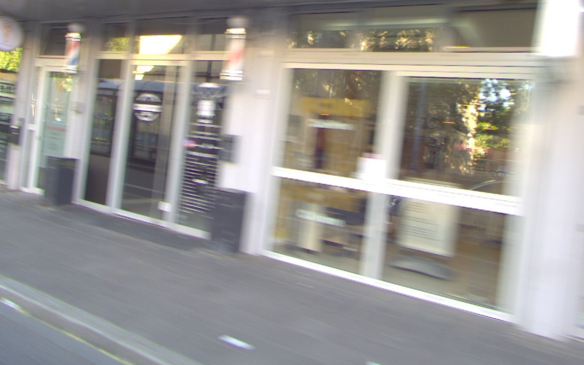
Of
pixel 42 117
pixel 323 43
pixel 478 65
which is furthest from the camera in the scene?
pixel 42 117

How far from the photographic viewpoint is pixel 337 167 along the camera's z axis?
732cm

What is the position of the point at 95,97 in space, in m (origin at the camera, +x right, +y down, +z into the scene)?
(-3.16, -1.31, 7.57)

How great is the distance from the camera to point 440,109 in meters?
10.3

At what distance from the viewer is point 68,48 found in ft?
25.9

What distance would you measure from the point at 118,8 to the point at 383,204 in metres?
4.63

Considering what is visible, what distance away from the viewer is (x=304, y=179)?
5.51 m

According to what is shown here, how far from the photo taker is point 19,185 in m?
8.51

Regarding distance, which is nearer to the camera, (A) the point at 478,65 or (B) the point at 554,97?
(B) the point at 554,97

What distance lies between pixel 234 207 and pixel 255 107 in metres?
1.22

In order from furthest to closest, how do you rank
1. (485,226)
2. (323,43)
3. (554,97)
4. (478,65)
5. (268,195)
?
(485,226) → (323,43) → (268,195) → (478,65) → (554,97)

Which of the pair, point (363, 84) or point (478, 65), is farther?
point (363, 84)

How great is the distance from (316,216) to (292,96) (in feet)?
5.02

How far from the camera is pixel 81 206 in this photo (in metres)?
7.63

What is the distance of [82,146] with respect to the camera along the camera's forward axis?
25.0 feet

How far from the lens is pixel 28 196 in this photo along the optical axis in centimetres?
830

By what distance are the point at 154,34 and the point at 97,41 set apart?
3.69 ft

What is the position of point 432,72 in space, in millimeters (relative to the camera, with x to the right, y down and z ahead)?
(1438, -1079, 4706)

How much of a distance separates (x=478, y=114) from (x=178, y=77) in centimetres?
642

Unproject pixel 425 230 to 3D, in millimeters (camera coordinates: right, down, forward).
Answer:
(1701, 591, 5993)

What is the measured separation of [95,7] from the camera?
7003 millimetres

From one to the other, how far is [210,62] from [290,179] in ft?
6.63

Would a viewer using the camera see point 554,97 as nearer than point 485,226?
Yes
